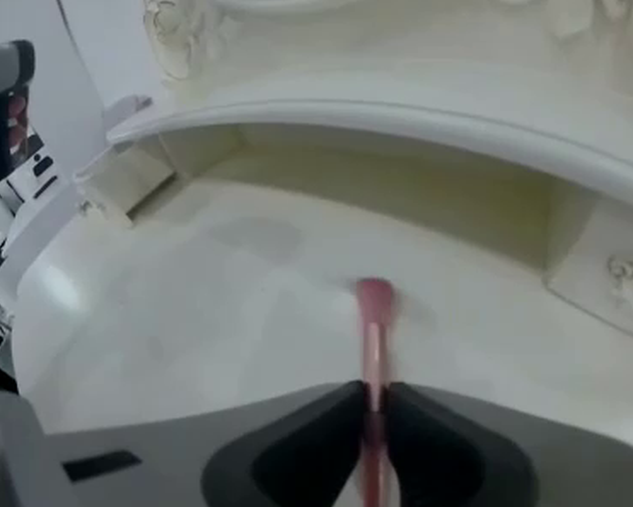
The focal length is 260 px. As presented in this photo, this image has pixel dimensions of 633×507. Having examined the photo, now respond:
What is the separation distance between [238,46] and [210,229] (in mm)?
209

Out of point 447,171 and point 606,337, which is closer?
point 606,337

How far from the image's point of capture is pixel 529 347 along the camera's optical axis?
9.3 cm

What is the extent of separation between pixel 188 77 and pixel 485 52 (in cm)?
38.3

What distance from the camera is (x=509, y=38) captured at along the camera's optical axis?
0.107 metres

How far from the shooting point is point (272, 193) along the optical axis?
244 mm

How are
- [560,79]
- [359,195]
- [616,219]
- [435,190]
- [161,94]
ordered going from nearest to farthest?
[616,219] < [560,79] < [435,190] < [359,195] < [161,94]

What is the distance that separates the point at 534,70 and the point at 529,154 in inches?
4.79

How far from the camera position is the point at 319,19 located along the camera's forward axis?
178 millimetres

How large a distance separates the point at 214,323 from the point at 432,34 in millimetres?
247

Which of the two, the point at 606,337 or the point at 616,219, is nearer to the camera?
the point at 616,219

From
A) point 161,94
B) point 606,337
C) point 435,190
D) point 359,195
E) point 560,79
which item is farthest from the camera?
point 161,94

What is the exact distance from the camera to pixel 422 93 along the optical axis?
98 mm

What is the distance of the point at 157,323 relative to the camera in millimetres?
178

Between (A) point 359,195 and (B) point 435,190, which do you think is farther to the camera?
(A) point 359,195

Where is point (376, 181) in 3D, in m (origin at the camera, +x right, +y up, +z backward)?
(0.049, 0.062, -0.212)

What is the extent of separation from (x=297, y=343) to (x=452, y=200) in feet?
0.483

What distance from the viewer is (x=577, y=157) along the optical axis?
0.051 m

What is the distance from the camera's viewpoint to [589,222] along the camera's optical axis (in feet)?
0.219

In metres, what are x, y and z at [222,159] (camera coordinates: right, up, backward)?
(-0.128, 0.123, -0.338)

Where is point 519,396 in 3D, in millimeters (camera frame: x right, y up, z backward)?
(87, -66, -82)

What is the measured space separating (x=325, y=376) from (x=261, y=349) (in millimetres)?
41

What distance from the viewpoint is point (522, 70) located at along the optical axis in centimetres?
11.2
